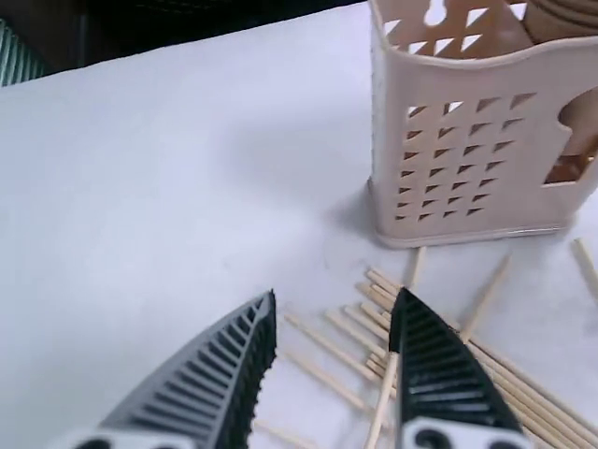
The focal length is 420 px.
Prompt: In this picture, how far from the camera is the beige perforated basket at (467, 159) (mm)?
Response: 226 mm.

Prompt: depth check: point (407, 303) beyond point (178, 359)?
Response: Yes.

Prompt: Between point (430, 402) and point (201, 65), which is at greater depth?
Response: Point (201, 65).

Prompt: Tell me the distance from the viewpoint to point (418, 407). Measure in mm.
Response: 84 mm.

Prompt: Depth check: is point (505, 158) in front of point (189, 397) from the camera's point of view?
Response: No.

